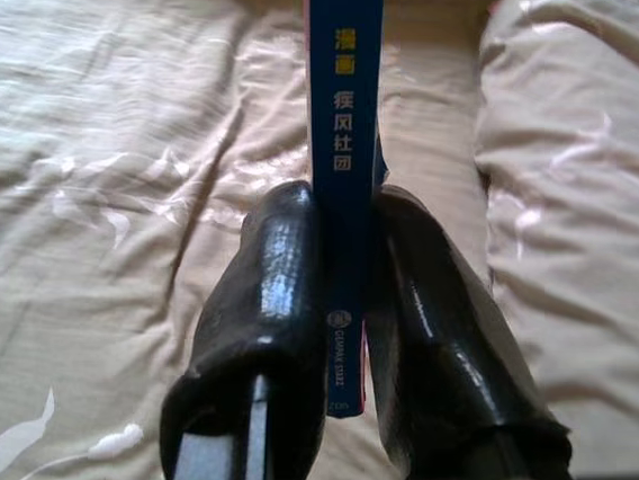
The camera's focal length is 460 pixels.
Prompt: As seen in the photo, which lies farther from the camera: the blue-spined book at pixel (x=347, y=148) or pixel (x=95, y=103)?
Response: pixel (x=95, y=103)

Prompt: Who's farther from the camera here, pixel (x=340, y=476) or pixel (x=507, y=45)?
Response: pixel (x=507, y=45)

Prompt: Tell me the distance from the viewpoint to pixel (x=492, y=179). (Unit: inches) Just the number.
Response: 16.7

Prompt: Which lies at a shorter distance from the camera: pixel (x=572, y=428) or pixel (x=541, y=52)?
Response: pixel (x=572, y=428)

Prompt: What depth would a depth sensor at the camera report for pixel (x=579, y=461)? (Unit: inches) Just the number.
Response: 9.7

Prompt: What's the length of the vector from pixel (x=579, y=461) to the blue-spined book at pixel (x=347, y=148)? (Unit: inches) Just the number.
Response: 10.4

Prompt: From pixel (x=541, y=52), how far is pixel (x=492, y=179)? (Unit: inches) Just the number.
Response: 5.3

